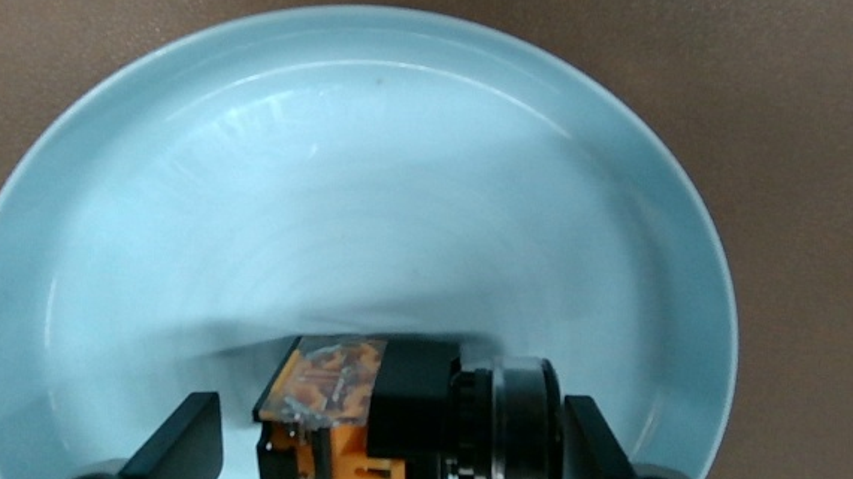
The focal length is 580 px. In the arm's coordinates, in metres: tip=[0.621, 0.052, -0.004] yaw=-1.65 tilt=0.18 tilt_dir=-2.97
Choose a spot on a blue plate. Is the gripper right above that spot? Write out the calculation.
Blue plate: pixel (124, 202)
Going straight down, the gripper lands at: (391, 421)
Error right in the image ~ -0.060 m
Error up in the image ~ 0.070 m
Image right, in the arm's axes = (cos(yaw), sin(yaw)) = (cos(-1.65), sin(-1.65)) = (-0.079, -0.997)
Image up, in the arm's axes = (-sin(yaw), cos(yaw)) = (0.997, -0.079)
Move = error right * image right + error up * image up = -0.060 * (-0.079, -0.997) + 0.070 * (0.997, -0.079) = (0.075, 0.054) m
Target = tip + move = (0.621, 0.052) + (0.075, 0.054) = (0.696, 0.106) m
Length of the move = sqrt(0.075**2 + 0.054**2) = 0.092 m
Lined up (within 0.02 m)? 0.092 >= 0.02, so no
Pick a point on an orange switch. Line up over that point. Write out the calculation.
Orange switch: pixel (410, 426)
Going straight down, the gripper lands at: (391, 421)
Error right in the image ~ 0.005 m
Error up in the image ~ 0.025 m
Image right, in the arm's axes = (cos(yaw), sin(yaw)) = (cos(-1.65), sin(-1.65)) = (-0.079, -0.997)
Image up, in the arm's axes = (-sin(yaw), cos(yaw)) = (0.997, -0.079)
Move = error right * image right + error up * image up = 0.005 * (-0.079, -0.997) + 0.025 * (0.997, -0.079) = (0.025, -0.007) m
Target = tip + move = (0.621, 0.052) + (0.025, -0.007) = (0.646, 0.045) m
Length of the move = sqrt(0.025**2 + (-0.007)**2) = 0.026 m
Lined up before moving (within 0.02 m)? 0.026 >= 0.02, so no
